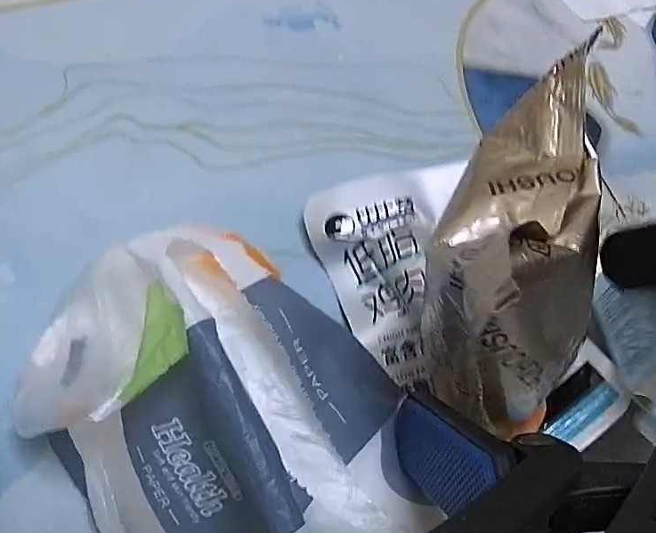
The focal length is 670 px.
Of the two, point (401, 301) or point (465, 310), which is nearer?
point (465, 310)

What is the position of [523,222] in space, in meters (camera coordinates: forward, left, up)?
(0.141, -0.043, 0.009)

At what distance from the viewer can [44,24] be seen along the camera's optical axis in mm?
250

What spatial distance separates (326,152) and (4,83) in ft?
0.419

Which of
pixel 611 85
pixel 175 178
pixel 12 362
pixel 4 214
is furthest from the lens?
pixel 611 85

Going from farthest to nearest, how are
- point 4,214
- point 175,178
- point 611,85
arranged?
point 611,85, point 175,178, point 4,214

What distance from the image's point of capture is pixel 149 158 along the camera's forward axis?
224mm

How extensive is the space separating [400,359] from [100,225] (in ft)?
0.341

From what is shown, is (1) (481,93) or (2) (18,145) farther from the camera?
(1) (481,93)

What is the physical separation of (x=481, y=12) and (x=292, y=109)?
0.135 metres

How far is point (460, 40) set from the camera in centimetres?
30.0

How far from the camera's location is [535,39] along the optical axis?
1.038 feet

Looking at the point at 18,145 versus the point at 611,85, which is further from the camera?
the point at 611,85

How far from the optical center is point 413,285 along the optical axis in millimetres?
209

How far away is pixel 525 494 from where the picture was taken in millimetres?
86

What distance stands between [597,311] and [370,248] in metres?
0.091

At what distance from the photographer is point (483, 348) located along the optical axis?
147mm

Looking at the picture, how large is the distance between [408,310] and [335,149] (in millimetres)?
73

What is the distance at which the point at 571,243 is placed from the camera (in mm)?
142

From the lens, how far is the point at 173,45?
25.8 centimetres

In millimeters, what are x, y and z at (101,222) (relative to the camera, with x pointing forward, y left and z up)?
(206, 73, 14)

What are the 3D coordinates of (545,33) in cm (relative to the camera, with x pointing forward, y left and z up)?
(32.2, -11.8, 11.8)

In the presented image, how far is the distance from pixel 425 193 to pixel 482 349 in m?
0.103
